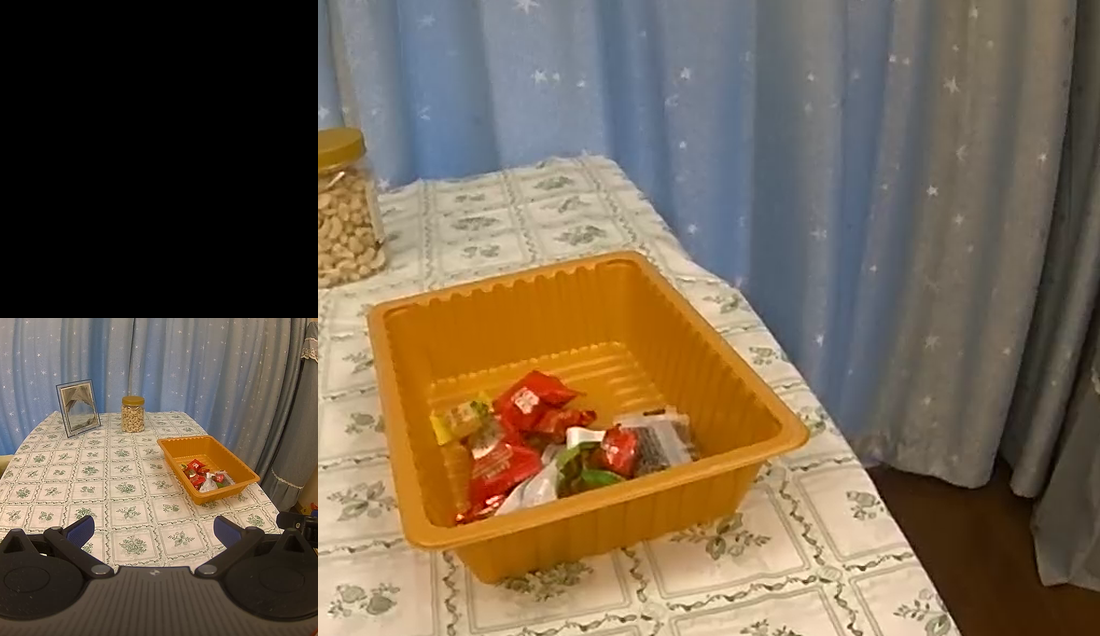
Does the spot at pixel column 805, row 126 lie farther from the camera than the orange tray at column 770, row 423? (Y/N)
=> Y.
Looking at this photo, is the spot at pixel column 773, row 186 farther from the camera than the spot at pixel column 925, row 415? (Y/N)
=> N.
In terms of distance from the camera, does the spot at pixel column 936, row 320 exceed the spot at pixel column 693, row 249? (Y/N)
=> Y.
